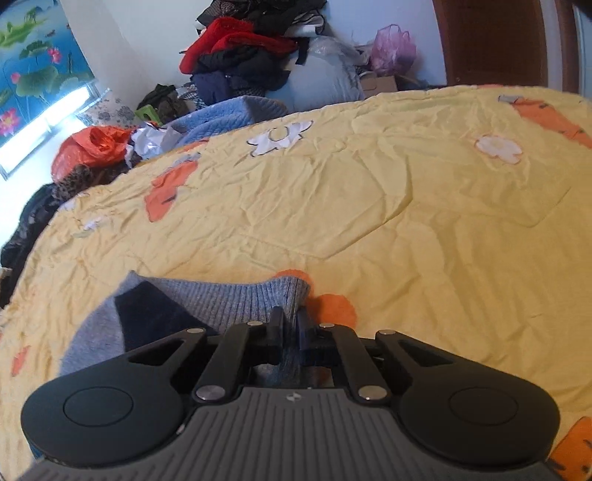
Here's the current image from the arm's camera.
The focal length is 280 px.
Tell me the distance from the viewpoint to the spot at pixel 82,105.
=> The spot at pixel 82,105 sits 157.6 centimeters from the camera.
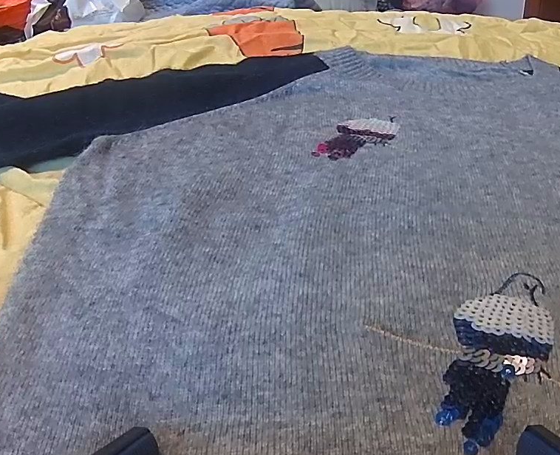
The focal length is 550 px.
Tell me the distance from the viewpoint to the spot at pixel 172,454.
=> The spot at pixel 172,454 sits 13.4 centimeters from the camera.
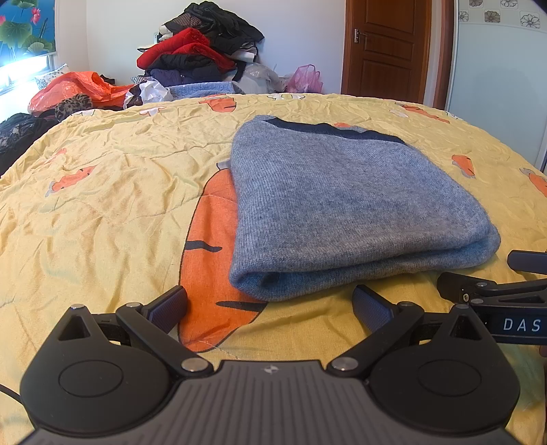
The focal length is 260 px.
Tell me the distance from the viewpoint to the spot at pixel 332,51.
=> The spot at pixel 332,51 sits 187.8 centimeters from the camera.
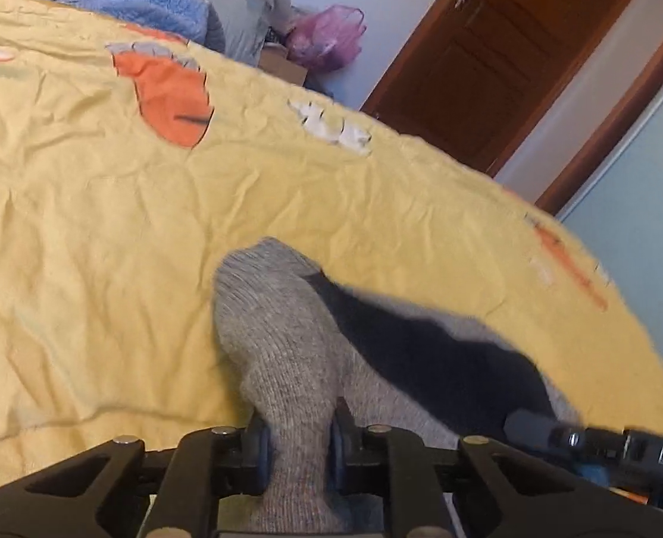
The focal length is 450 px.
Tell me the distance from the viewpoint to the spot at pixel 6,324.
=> The spot at pixel 6,324 sits 12.6 centimeters from the camera.
